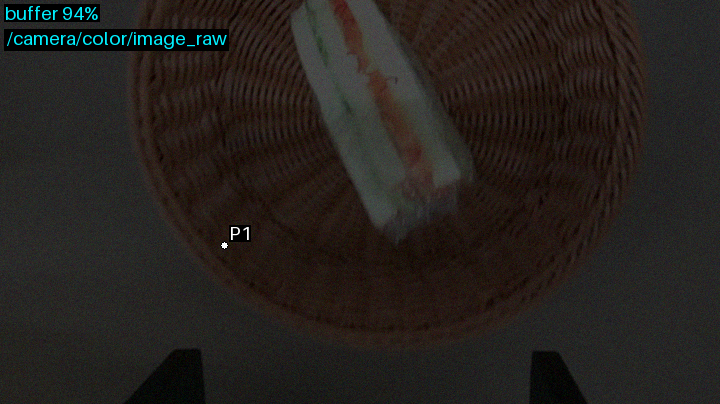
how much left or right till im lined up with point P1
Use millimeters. Left by 106 millimetres.
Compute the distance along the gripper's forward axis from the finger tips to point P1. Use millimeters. Approx. 187 millimetres.
